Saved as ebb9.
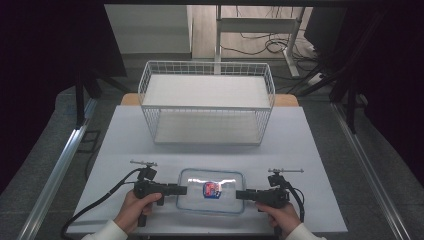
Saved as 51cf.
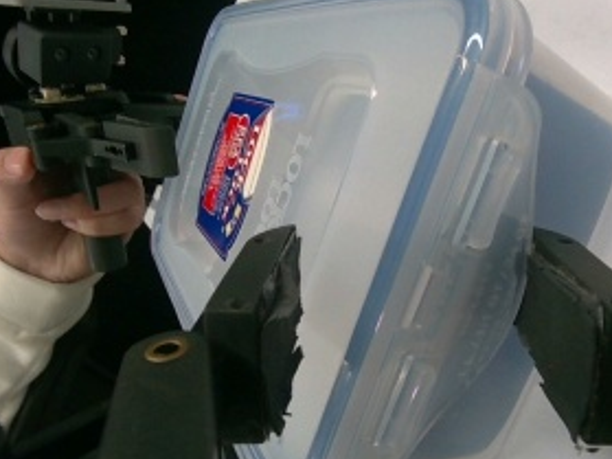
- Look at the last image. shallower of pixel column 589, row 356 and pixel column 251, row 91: pixel column 589, row 356
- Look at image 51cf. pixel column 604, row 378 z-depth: 63 mm
